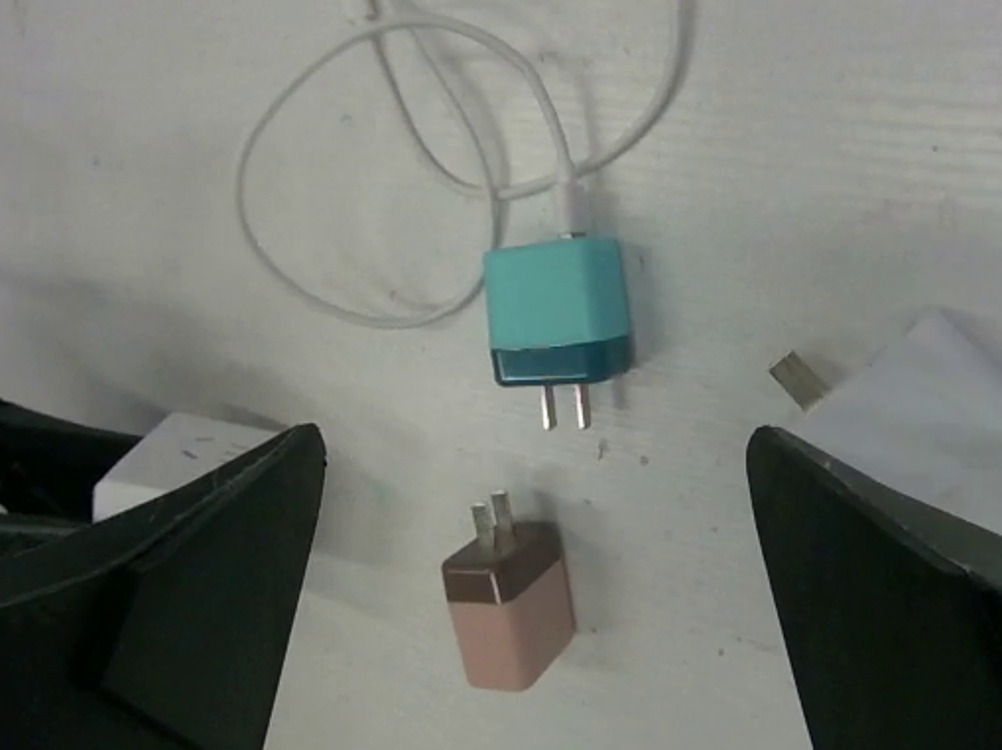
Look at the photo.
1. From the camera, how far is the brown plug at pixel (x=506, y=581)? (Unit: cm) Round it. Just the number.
25
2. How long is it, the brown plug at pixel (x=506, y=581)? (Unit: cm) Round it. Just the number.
6
